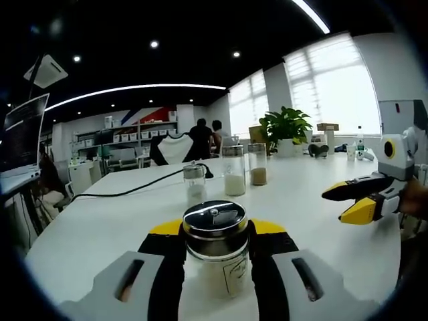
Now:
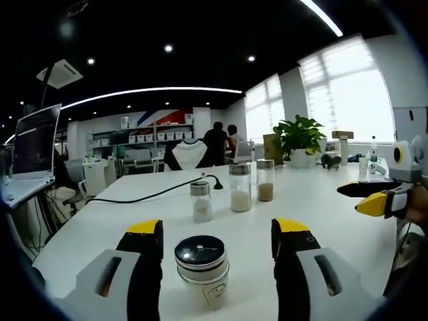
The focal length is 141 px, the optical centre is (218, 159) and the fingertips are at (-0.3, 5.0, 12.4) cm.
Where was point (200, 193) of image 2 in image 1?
[194, 175]
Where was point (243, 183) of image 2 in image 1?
[236, 167]
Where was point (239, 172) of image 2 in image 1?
[232, 154]
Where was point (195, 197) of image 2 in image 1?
[189, 182]
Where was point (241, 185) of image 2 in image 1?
[234, 169]
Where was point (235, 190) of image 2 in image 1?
[229, 174]
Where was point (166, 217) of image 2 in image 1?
[159, 206]
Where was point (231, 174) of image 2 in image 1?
[224, 156]
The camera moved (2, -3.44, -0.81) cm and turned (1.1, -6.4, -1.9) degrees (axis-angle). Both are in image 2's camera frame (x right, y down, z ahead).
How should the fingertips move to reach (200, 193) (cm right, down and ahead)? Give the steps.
In image 1: (194, 175)
Lens distortion: small
With the camera's turn undone = (194, 175) rotated by (-1.1, 6.4, 1.9) degrees = (209, 177)
Disparity in y = 177 − 193 = -16 px
Pixels from centre = 177 − 159 = 18 px
Depth = (focal length × move down − pixels from centre × move ahead) ÷ disparity = (141 × (-3.44) − 18 × (-0.81)) ÷ (-16) = (-485.04 − (-14.58)) ÷ (-16) = -470.46 ÷ (-16) = 29.4 cm
Right of the camera ≈ -3.8 cm
Down from the camera ≈ 7.3 cm
Offset = (right, down, depth) − fingertips = (-3.8, 7.3, 29.4) − (-0.3, 5.0, 12.4) = (-3.5, 2.3, 17.0) cm
Between the fingers? no
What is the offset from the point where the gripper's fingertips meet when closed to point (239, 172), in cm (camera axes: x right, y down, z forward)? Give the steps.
In image 1: (232, 154)
Lens distortion: small
With the camera's turn undone = (232, 154) rotated by (-1.1, 6.4, 1.9) degrees = (248, 157)
Disparity in y = 157 − 172 = -15 px
Pixels from centre = 157 − 159 = -2 px
Depth = (focal length × move down − pixels from centre × move ahead) ÷ disparity = (141 × (-3.44) − (-2) × (-0.81)) ÷ (-15) = (-485.04 − 1.62) ÷ (-15) = -486.66 ÷ (-15) = 32.4 cm
Right of the camera ≈ 4.8 cm
Down from the camera ≈ 3.2 cm
Offset = (right, down, depth) − fingertips = (4.8, 3.2, 32.4) − (-0.3, 5.0, 12.4) = (5.1, -1.8, 20.0) cm
Between the fingers? no
